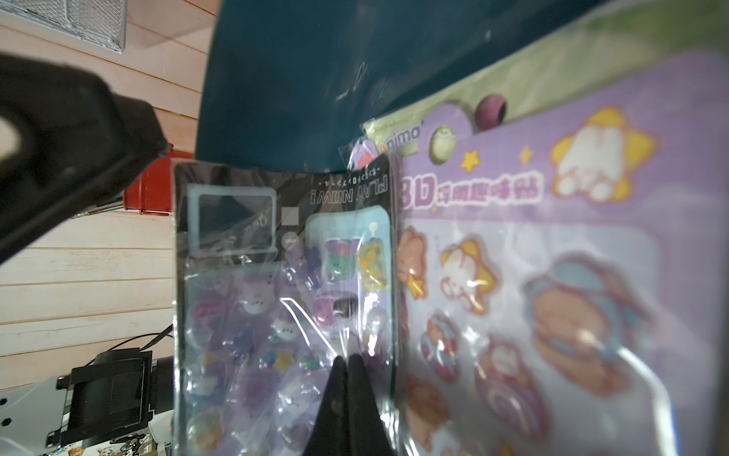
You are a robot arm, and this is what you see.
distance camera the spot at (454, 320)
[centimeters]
8 centimeters
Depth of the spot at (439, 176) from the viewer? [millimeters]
79 millimeters
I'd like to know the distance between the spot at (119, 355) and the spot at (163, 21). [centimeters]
48 centimeters
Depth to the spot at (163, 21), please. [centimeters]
43 centimeters
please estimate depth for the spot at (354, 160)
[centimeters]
12 centimeters
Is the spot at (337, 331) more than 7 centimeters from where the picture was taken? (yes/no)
yes
